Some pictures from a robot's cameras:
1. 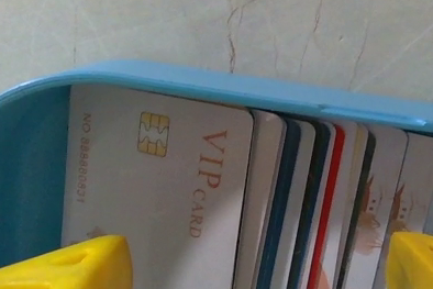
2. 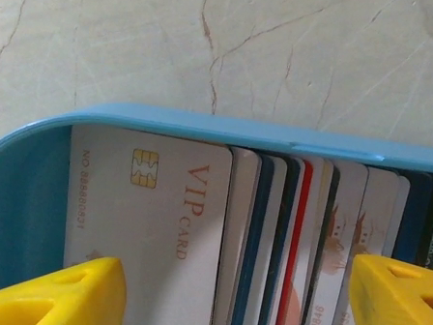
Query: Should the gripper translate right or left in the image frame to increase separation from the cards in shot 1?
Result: left
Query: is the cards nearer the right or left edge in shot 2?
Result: right
